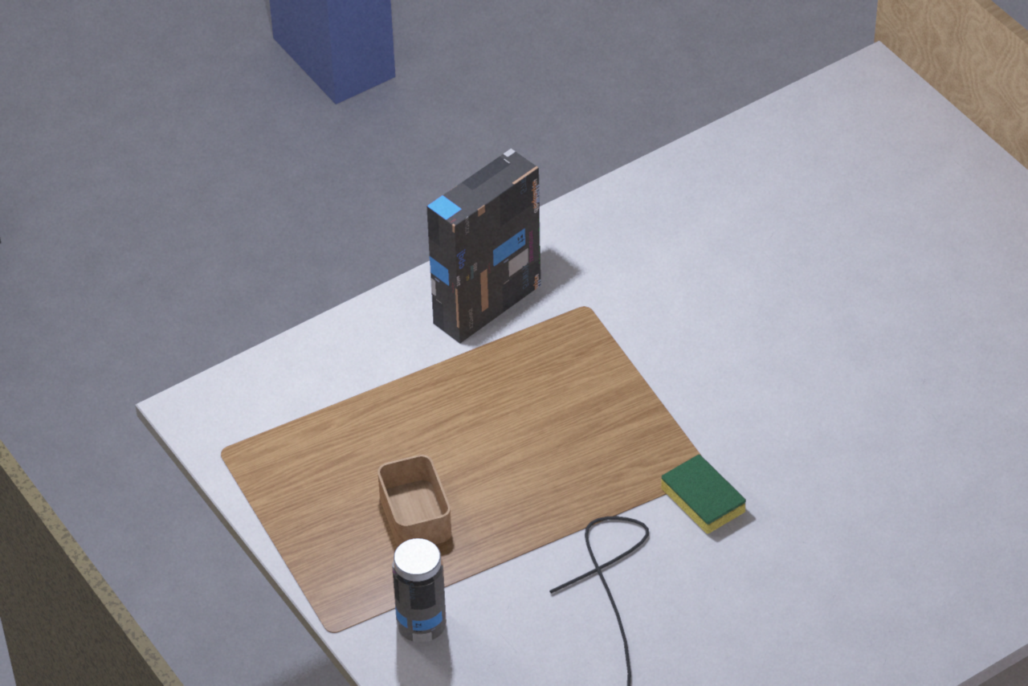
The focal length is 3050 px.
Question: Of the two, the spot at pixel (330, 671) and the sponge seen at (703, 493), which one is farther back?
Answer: The spot at pixel (330, 671).

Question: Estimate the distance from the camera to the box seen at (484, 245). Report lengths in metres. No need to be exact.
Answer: ~4.2 m.

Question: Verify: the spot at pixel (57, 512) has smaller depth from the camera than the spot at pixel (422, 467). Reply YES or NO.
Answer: NO.

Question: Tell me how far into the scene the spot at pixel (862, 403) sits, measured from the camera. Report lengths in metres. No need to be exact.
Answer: ~4.2 m.

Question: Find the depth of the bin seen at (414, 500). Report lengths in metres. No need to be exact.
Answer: ~4.1 m.

